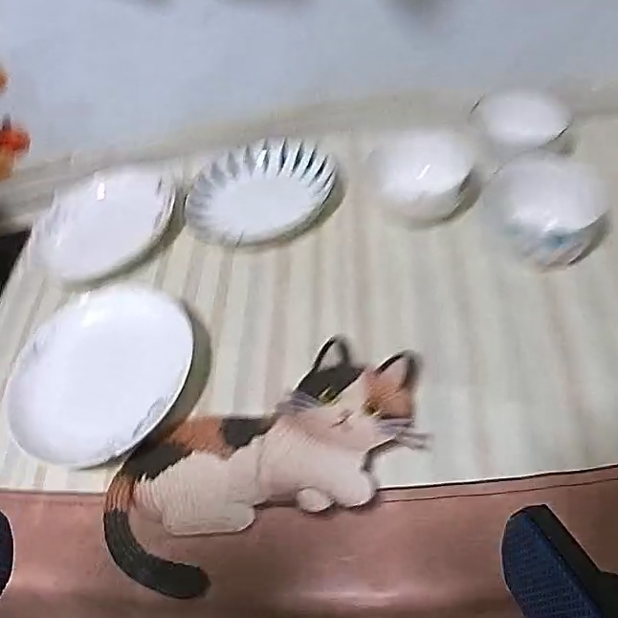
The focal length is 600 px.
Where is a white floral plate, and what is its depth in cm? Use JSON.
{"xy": [94, 382], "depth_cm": 60.4}
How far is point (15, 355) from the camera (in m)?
0.67
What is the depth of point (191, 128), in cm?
76.8
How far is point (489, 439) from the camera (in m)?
0.46
